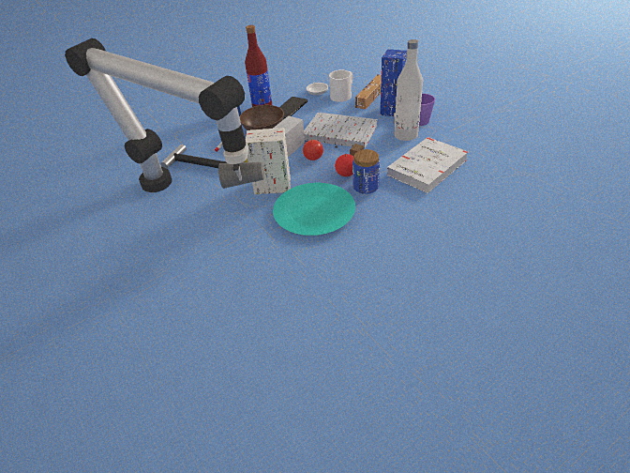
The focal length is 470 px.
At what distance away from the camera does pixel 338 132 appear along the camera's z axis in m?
1.543

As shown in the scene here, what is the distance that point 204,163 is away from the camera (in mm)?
1478

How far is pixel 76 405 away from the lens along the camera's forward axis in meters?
0.902

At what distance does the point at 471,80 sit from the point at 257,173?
1.061 meters

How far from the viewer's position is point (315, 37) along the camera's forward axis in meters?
2.256

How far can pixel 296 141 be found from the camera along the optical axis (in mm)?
1514

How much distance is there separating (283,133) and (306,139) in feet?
0.991

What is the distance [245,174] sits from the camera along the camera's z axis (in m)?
1.168

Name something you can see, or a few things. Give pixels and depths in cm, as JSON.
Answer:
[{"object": "book", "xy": [340, 129], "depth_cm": 155.6}, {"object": "jar", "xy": [366, 171], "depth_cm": 127.4}, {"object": "plate", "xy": [314, 208], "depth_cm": 129.4}, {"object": "bottle", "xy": [409, 96], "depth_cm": 142.0}]

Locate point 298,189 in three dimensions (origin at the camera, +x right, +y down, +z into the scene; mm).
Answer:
(-48, -136, 1349)

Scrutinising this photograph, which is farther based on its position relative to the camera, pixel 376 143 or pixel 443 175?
pixel 376 143

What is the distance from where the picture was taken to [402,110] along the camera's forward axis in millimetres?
1458

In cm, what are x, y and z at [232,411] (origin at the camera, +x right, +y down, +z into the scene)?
(-15.6, 32.8, 87.6)

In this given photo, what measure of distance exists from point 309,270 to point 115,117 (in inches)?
27.41

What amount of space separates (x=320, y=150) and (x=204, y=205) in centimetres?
39.0

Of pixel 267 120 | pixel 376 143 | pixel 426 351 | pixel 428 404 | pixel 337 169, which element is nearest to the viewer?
pixel 428 404

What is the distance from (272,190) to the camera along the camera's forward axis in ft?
4.459

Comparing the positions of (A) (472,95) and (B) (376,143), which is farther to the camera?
(A) (472,95)
